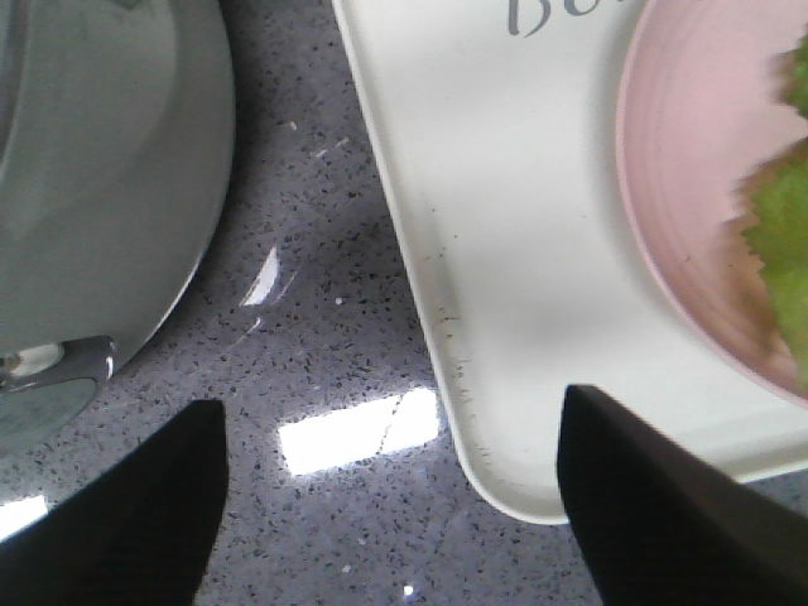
1. Where does the pink plate at pixel (x=705, y=123) sit relative to the end effector, in its frame, along all three axes?
right 12.2 centimeters, then up 3.9 centimeters, then forward 14.1 centimeters
